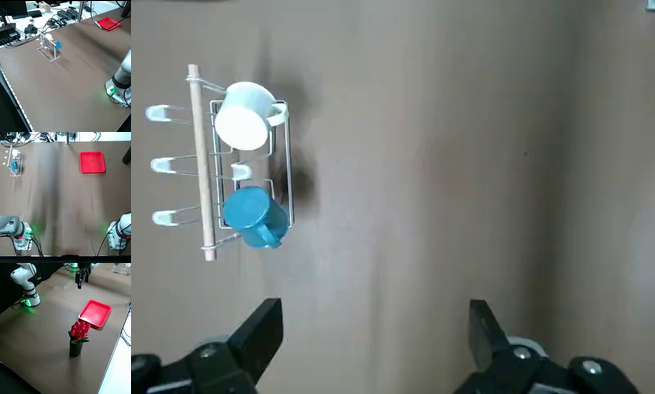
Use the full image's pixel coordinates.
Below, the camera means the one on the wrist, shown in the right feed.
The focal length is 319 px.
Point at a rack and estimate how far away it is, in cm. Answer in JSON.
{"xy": [202, 164], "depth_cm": 40.3}
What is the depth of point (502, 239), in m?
0.605
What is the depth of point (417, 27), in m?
0.551
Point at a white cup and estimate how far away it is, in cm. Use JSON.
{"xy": [247, 115], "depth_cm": 40.5}
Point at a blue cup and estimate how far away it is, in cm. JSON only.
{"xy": [255, 217], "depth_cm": 42.4}
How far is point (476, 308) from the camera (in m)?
0.130
